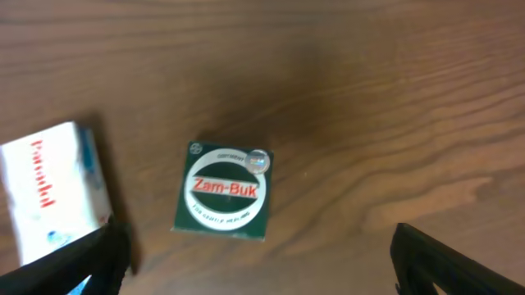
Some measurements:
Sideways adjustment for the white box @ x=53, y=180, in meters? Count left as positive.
+0.136
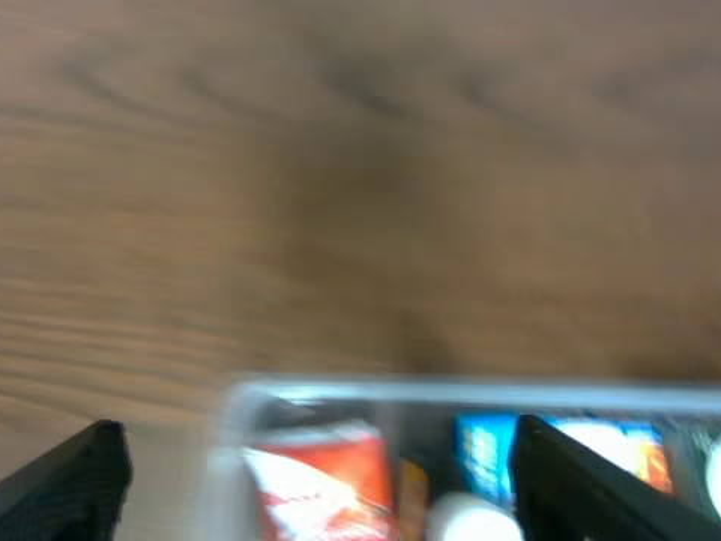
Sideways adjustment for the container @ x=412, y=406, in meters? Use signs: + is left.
-0.066
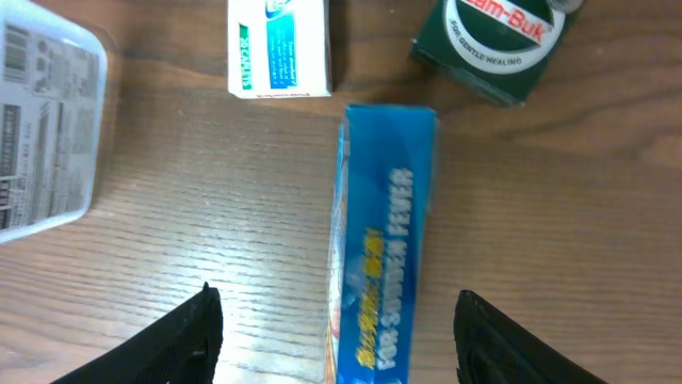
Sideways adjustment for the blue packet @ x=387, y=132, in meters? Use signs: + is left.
-0.014
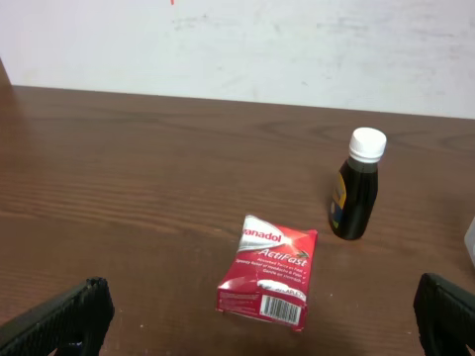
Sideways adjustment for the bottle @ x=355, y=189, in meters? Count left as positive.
-0.091
